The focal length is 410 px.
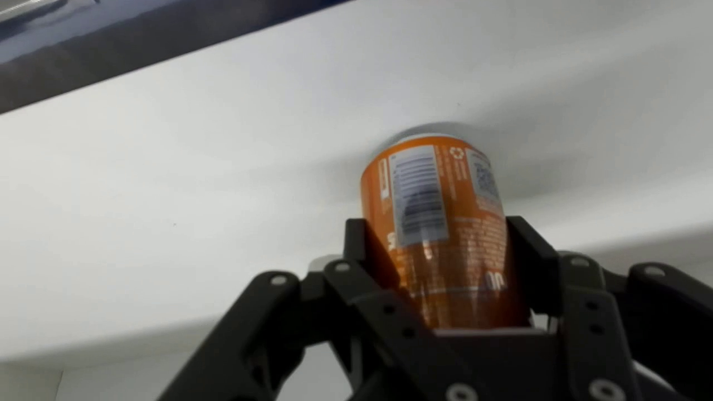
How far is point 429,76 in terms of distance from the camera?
138 mm

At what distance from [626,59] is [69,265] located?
0.278 metres

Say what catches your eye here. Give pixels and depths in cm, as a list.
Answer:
- can (439, 223): 13.6 cm
- white shelf floor (138, 223): 19.5 cm

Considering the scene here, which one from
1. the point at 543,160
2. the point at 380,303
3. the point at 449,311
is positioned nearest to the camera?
the point at 380,303

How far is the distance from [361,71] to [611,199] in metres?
0.155

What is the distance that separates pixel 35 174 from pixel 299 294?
126 mm

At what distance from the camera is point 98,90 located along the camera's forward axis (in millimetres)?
133

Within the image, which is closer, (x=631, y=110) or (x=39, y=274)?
(x=631, y=110)

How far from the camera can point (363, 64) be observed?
13.3 cm

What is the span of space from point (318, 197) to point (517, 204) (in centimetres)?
10.1

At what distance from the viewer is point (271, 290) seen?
0.364ft

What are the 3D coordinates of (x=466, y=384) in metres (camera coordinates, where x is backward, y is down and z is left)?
(-0.072, 0.034, -0.019)

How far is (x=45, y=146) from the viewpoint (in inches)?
5.89

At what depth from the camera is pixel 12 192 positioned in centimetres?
16.9

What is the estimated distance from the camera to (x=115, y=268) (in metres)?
0.230

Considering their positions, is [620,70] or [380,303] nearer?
[380,303]

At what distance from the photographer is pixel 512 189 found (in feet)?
0.645

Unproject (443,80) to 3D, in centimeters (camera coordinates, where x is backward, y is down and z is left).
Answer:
(-14.1, -4.0, -2.9)
